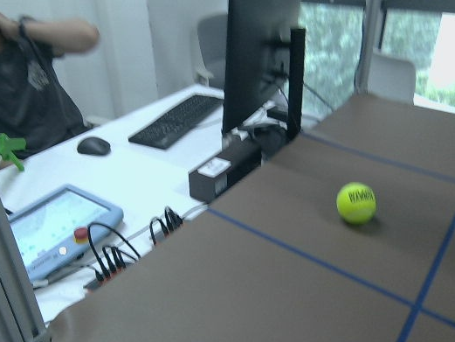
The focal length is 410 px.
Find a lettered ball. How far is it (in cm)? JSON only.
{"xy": [355, 199], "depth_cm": 72.2}
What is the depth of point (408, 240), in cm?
71.1
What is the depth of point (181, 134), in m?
1.323
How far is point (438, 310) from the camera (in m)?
0.582
